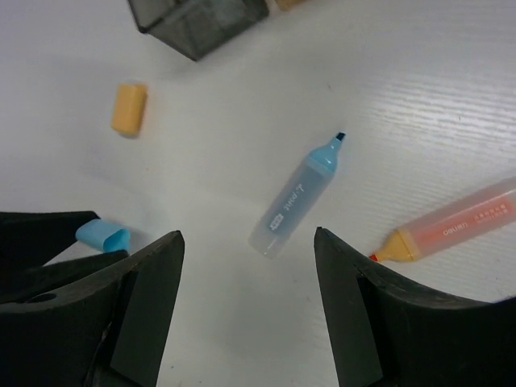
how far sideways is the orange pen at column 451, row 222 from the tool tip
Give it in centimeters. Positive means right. +12.2
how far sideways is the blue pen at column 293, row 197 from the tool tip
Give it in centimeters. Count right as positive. +3.0
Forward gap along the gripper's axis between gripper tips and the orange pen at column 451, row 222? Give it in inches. 1.1
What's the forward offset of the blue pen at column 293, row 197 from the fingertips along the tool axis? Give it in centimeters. 6.2
